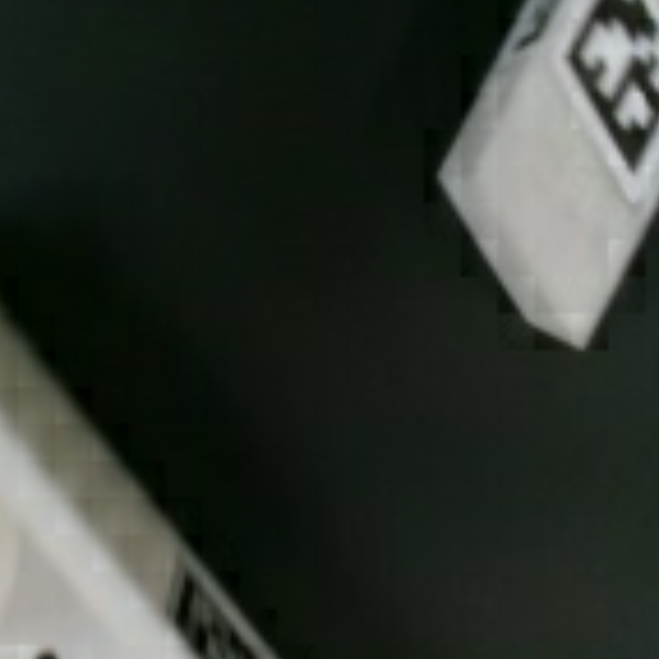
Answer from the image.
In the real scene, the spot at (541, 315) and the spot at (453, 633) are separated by 2.0 inches, point to point.
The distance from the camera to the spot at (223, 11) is 6.5 inches.
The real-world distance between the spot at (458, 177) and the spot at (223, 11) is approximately 2.2 inches.
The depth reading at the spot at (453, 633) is 7.0 inches.
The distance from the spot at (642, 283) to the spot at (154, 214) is 4.6 inches.
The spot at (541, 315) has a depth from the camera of 6.2 inches.
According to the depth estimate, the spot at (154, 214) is 6.6 inches from the camera.
